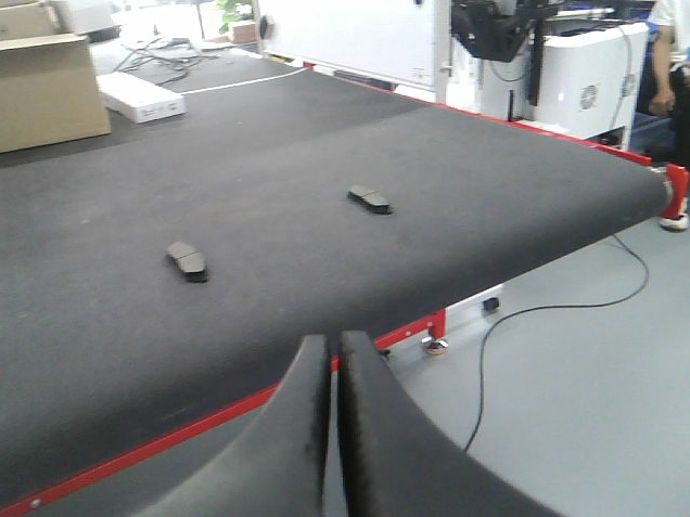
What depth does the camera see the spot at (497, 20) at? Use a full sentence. The spot at (497, 20) sits 183.3 cm from the camera.
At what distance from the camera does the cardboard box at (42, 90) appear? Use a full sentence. The cardboard box at (42, 90) is at a depth of 124.3 cm.
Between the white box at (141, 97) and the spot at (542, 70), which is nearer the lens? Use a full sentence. From the camera's viewpoint, the closer of the spot at (542, 70) and the white box at (141, 97) is the white box at (141, 97).
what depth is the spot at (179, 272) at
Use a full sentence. The camera is separated from the spot at (179, 272) by 73.0 cm.
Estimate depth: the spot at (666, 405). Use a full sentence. The depth of the spot at (666, 405) is 152.4 cm.
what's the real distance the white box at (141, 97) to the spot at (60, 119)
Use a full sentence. A string stretched from the white box at (141, 97) to the spot at (60, 119) would measure 27.0 cm.
